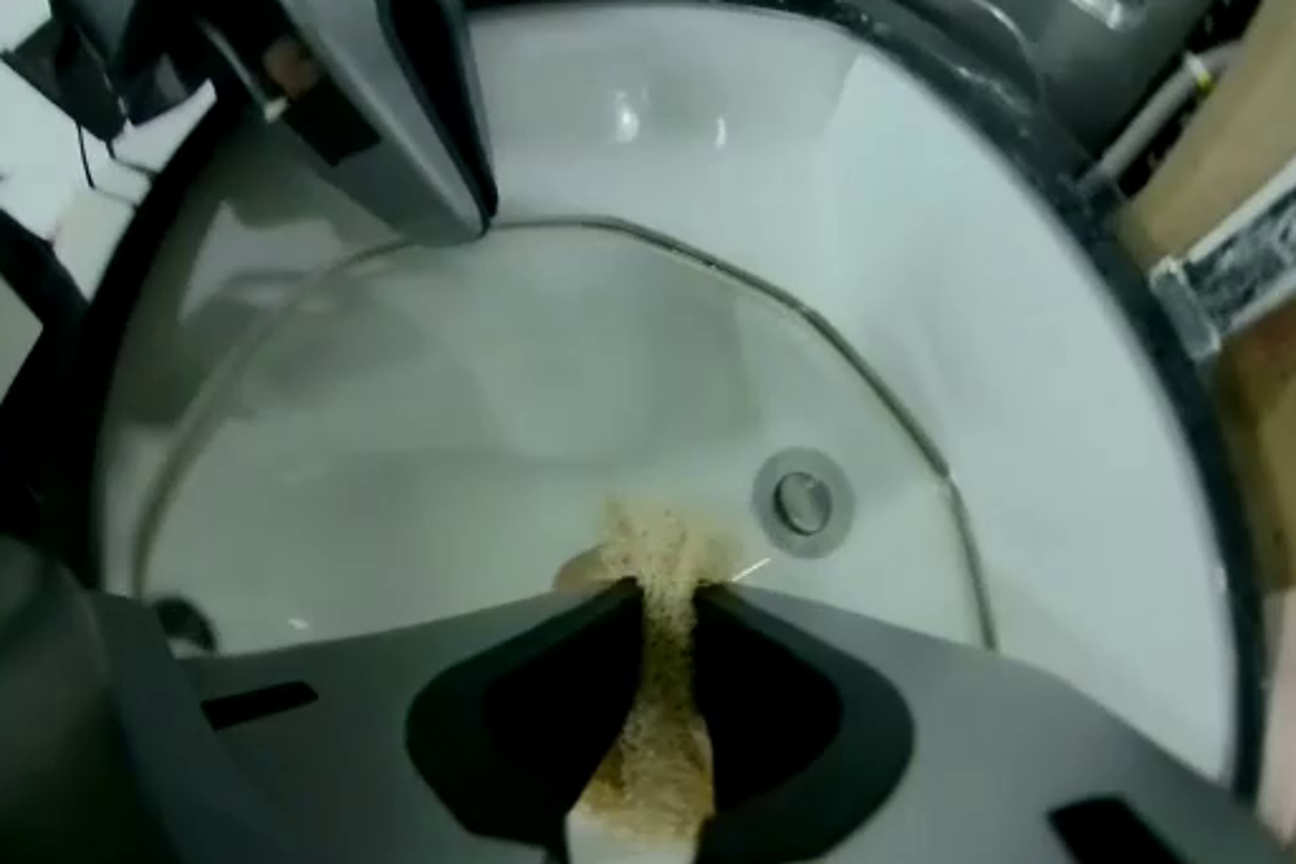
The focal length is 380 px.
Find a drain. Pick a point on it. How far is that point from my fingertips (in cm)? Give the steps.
Where the fingertips would meet: pixel (643, 579), depth ≈ 10.7 cm
Drain: pixel (799, 488), depth ≈ 19.8 cm
Ahead = object depth − fingertip depth = 19.8 − 10.7 = 9.1 cm
Right of the fingertips ≈ 7.9 cm
Down from the fingertips ≈ -0.5 cm
Distance = √(ahead² + right² + down²) = √(9.1² + 7.9² + (-0.5)²) = 12.1 cm
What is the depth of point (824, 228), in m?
0.221
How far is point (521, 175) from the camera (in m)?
0.167
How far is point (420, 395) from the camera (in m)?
0.139
